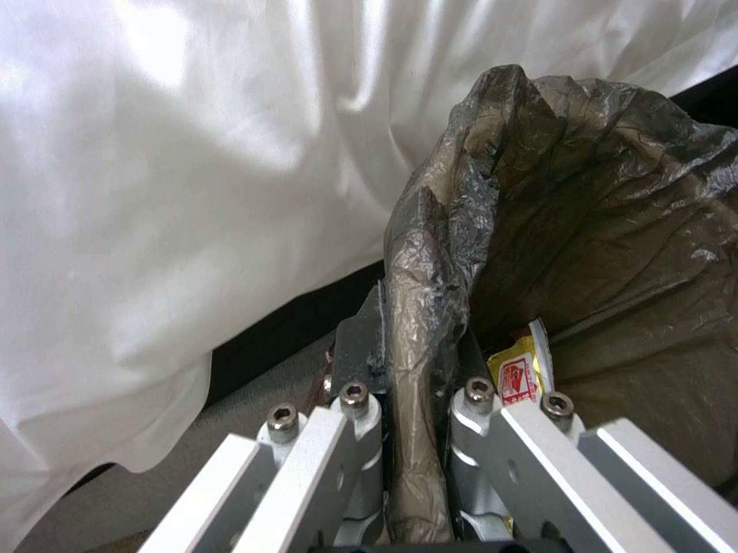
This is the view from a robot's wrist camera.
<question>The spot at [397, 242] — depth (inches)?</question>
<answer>4.8</answer>
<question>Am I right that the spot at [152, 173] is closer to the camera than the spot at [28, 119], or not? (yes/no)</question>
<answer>No.</answer>
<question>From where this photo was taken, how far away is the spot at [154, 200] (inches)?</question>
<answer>6.1</answer>
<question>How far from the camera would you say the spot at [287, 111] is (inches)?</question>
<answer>6.6</answer>
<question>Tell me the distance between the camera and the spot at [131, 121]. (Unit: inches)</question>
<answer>5.4</answer>
